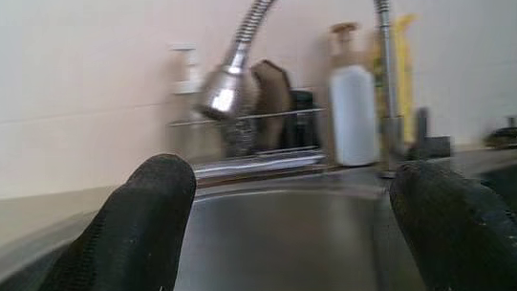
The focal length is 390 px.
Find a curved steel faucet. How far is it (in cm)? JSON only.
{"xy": [226, 94], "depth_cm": 32.0}
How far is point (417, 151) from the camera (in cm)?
44.0
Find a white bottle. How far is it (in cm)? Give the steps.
Location: (353, 82)
Endpoints: (346, 23), (358, 165)
Size in the image = sqrt((358 - 346)^2 + (165 - 23)^2) = 143 px
True size: about 19.4 cm
Depth = focal length * true size / size in the image = 390 * 19.4 / 143 = 52.9 cm
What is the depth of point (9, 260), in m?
0.352
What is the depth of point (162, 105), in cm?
56.2
